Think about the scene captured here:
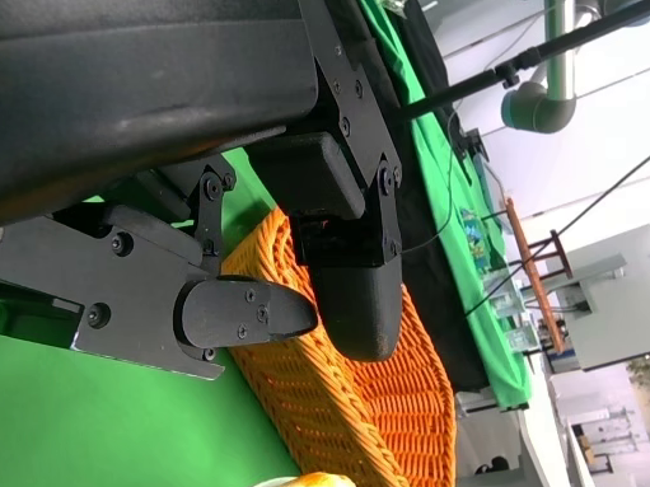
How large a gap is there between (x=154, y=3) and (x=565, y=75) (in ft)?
4.552

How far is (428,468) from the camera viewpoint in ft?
1.445

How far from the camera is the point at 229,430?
0.329 meters

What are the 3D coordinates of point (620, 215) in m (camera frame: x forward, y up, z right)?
(1.785, 0.101, 1.067)

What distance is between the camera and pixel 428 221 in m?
0.885

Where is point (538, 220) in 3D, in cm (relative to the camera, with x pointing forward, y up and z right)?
(186.0, 8.5, 79.9)

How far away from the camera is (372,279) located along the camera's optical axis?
0.440 feet

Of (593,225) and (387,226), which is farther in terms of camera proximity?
(593,225)

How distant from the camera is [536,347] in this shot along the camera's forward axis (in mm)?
1040

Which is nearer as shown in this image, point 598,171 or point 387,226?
point 387,226

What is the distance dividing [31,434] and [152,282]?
17.2 cm

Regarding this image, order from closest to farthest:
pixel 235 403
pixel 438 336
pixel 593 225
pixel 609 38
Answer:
pixel 235 403 → pixel 438 336 → pixel 609 38 → pixel 593 225

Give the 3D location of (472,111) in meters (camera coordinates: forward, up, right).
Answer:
(1.754, 0.464, 0.518)

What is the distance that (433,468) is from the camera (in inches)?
17.31

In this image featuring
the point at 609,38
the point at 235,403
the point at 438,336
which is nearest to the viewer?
the point at 235,403

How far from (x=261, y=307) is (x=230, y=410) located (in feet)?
0.779

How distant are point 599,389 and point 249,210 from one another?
426.6cm

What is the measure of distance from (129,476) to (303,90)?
0.789 ft

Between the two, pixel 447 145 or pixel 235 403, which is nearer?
pixel 235 403

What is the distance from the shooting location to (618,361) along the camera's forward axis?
4.099ft

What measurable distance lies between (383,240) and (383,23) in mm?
784

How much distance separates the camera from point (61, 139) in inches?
2.14

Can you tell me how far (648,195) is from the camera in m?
1.737
